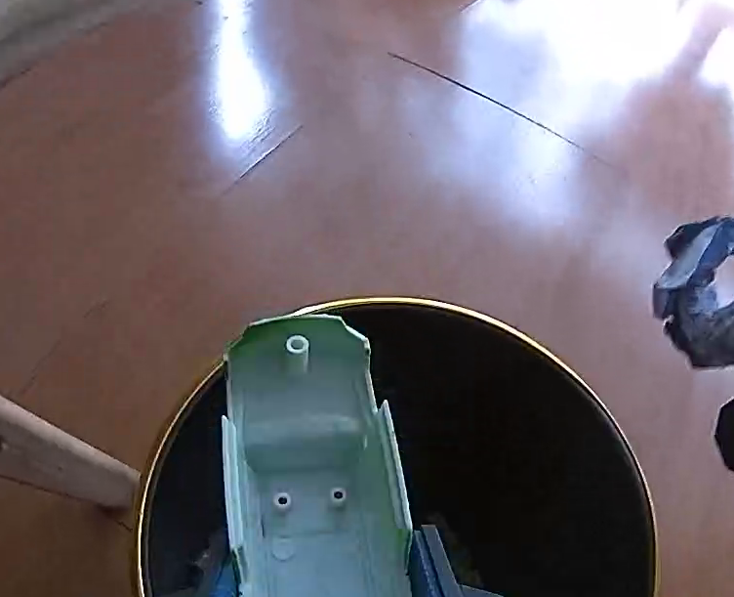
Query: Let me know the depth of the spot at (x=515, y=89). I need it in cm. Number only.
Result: 97.8
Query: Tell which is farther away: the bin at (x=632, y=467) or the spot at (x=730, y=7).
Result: spot at (x=730, y=7)
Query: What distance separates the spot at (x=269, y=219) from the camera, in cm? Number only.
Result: 69.2
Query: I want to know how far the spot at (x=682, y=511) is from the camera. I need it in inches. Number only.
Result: 21.8
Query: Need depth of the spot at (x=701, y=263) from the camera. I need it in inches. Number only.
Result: 5.3
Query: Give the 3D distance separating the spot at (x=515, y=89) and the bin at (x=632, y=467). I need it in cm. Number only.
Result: 84.0
